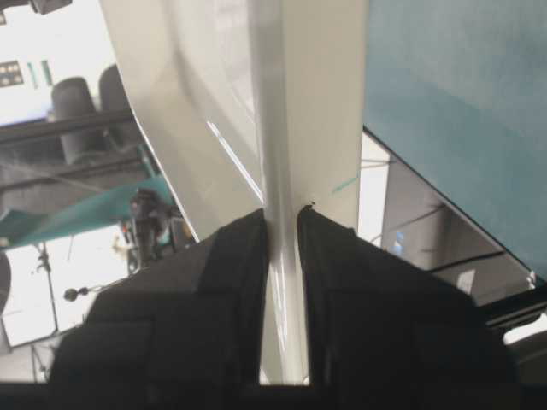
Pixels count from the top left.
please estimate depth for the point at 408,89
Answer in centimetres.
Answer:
74 cm
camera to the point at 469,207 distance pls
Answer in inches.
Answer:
27 in
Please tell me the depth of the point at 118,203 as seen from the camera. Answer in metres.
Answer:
2.69 m
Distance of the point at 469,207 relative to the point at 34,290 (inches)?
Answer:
107 in
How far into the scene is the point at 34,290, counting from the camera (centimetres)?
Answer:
291 cm
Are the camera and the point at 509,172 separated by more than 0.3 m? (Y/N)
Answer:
Y
